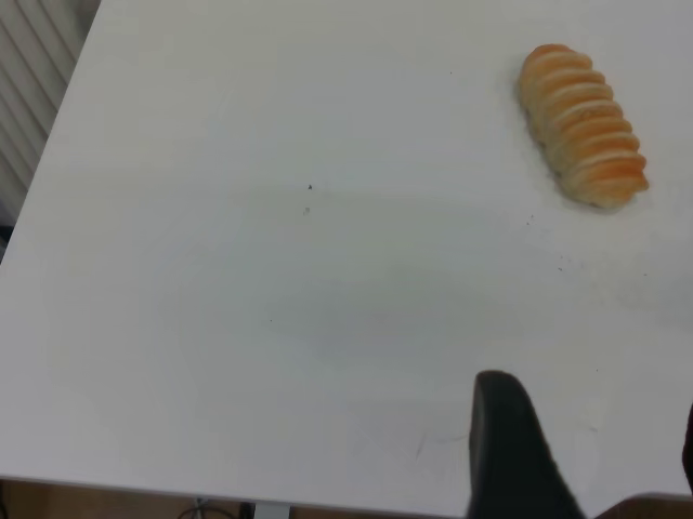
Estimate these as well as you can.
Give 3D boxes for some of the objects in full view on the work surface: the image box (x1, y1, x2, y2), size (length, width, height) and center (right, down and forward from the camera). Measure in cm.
1. golden brown bread: [519, 44, 649, 208], [14.0, 5.7, 3.8], [17.6, -10.1, 50.9] cm

